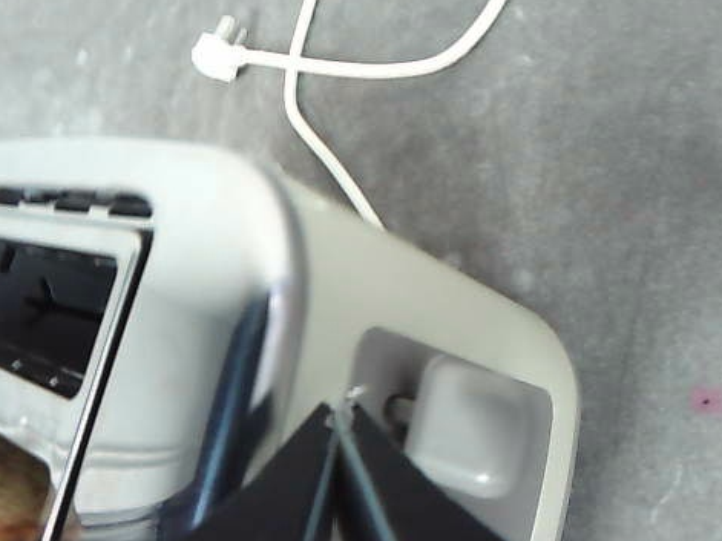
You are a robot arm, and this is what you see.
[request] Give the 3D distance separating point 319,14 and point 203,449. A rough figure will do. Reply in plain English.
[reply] As the crow flies, point 319,14 to point 203,449 is 36 cm.
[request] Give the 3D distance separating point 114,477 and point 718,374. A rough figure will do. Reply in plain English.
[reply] As the crow flies, point 114,477 to point 718,374 is 20 cm.
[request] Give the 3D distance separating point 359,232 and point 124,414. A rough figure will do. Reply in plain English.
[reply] As the crow flies, point 359,232 to point 124,414 is 7 cm.
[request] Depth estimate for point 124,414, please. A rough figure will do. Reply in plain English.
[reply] The range from the camera to point 124,414 is 15 cm.
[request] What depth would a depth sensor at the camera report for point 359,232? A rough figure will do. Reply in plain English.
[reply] The camera sees point 359,232 at a depth of 17 cm.
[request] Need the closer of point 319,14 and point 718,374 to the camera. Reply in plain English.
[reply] Of point 319,14 and point 718,374, the one in front from the camera's view is point 718,374.
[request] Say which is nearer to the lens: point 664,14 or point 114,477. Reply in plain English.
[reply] In the comparison between point 664,14 and point 114,477, the closer to the camera is point 114,477.
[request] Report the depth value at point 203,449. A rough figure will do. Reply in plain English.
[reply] Relative to the camera, point 203,449 sits at a depth of 14 cm.
